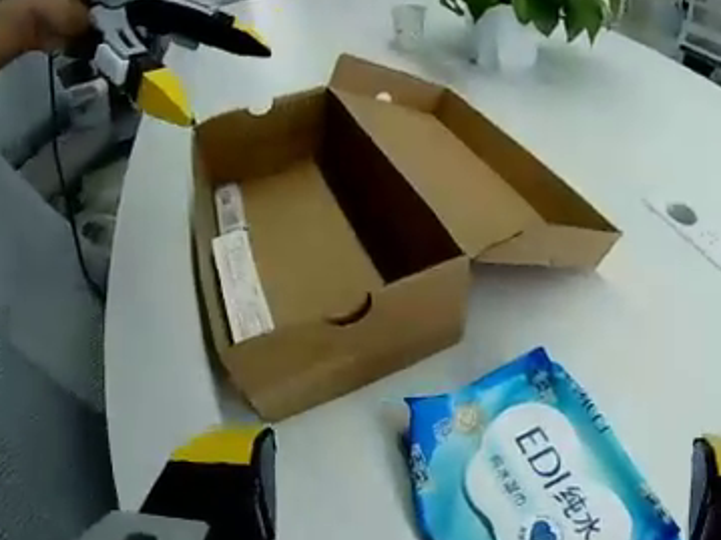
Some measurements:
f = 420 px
pixel [388, 510] further from lens than pixel [221, 448]
Write 1 for yes and 0 for no.
1
Length of the straight line joining pixel [677, 340] and pixel [332, 436]?
roughly 27.8 centimetres
which of pixel [332, 436] and pixel [541, 406] does the camera see from farther away
The farther one is pixel [332, 436].
Can you estimate how far pixel [388, 510] is from pixel [221, 448]?
Best guess: 17.3 centimetres.
